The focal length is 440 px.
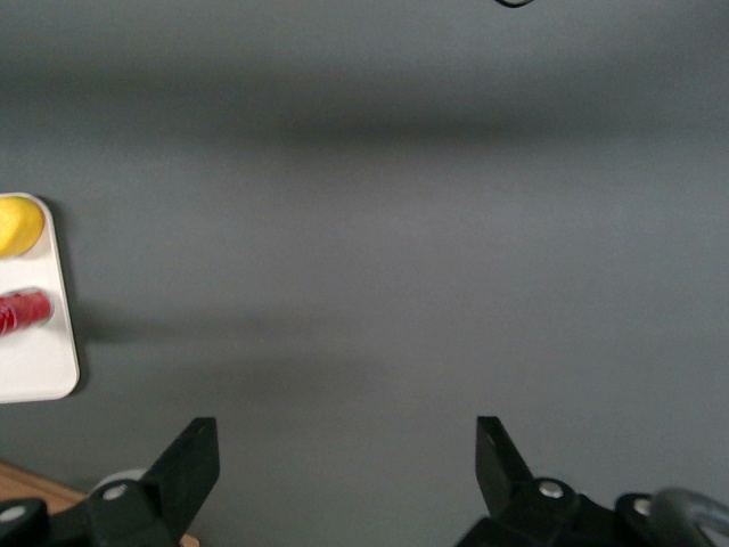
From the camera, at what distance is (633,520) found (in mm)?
85

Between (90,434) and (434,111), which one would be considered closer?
(434,111)

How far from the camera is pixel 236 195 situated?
21.82 inches

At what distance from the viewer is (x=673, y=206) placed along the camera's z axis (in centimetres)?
55.7

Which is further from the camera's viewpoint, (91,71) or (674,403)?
(674,403)

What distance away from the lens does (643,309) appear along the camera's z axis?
57.3 cm

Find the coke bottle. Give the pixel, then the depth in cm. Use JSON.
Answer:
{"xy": [22, 311], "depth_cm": 51.4}

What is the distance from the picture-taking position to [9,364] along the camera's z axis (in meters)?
0.578

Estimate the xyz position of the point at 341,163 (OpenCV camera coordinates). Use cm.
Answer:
(-3.6, -13.9, 55.1)

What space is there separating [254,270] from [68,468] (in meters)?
0.379

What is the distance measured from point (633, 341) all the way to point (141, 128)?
2.268ft

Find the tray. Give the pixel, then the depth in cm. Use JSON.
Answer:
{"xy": [39, 372], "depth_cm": 57.9}

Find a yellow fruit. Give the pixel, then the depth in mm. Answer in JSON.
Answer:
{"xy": [19, 222], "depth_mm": 513}

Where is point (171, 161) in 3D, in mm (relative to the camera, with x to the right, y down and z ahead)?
(-249, -142, 548)

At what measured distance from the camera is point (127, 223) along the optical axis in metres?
0.557

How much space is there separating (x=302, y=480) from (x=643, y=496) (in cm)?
58.1

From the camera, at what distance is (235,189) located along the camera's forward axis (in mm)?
553

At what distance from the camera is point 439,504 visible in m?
0.605

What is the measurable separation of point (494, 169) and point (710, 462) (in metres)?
0.501
